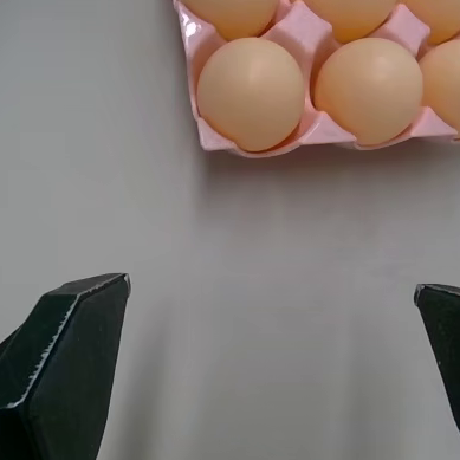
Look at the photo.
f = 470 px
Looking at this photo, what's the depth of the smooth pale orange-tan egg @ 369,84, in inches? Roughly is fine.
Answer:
About 7 inches from the camera.
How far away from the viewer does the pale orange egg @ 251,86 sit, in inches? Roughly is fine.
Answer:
It's roughly 6 inches from the lens.
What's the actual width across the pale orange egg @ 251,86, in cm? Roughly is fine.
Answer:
That'd be about 4 centimeters.
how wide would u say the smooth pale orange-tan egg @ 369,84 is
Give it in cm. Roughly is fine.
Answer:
Around 4 centimeters, I'd say.
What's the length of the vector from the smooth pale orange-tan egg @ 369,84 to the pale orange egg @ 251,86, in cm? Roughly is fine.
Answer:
Around 4 centimeters, point to point.
